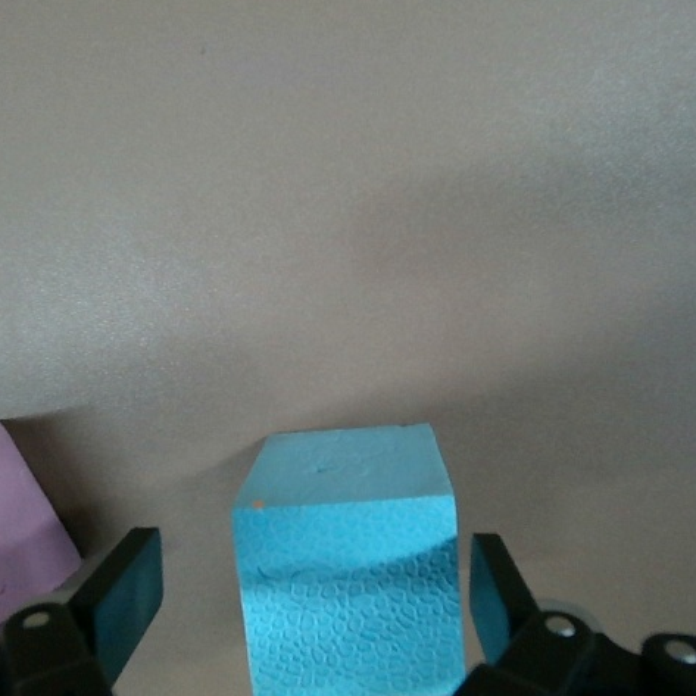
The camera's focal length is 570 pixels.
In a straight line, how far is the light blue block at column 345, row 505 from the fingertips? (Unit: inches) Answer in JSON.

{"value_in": 1.1}

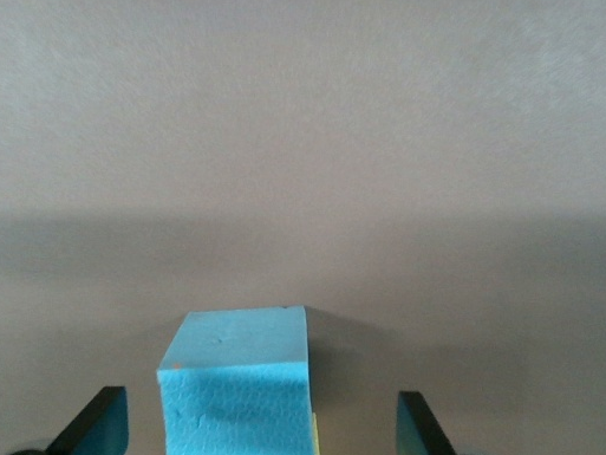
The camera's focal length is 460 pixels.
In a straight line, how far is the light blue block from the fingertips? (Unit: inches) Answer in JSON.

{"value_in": 0.6}

